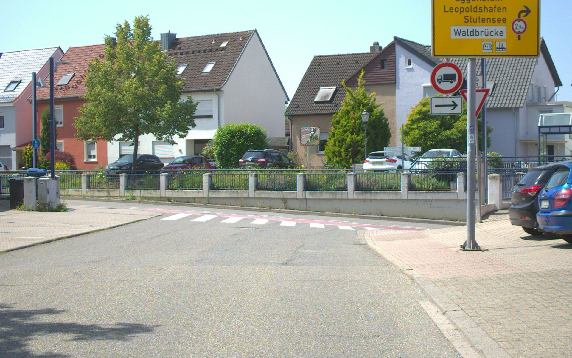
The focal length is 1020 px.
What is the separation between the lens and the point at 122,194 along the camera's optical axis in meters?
53.2

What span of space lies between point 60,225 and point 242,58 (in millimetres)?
51440

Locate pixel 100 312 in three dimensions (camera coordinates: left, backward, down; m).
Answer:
(1.84, -10.26, 1.37)

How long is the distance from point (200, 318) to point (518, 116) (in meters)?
56.3

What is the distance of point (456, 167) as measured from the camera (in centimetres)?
4586

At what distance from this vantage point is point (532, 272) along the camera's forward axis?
44.2 feet

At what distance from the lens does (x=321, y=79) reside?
241 feet

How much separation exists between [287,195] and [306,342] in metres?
40.0

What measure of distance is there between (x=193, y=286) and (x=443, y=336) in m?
4.44

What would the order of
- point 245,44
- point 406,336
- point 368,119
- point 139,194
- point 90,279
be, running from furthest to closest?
point 245,44 > point 368,119 > point 139,194 > point 90,279 > point 406,336

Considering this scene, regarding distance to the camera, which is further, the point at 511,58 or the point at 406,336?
the point at 511,58

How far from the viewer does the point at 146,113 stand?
5366cm

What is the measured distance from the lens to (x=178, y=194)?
51422mm

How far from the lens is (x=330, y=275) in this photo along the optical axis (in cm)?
1428

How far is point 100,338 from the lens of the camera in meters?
8.70

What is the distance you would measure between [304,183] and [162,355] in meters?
40.7

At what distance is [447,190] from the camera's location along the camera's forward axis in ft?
150

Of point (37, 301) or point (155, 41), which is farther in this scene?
point (155, 41)

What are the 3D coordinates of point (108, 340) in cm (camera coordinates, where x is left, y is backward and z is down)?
(148, -865, 139)

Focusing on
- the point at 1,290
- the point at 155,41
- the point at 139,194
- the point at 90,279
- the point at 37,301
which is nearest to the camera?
the point at 37,301

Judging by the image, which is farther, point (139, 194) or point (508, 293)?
point (139, 194)

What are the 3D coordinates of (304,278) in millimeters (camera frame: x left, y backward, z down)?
(-266, -13712, 1379)

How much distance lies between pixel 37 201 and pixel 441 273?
2366cm
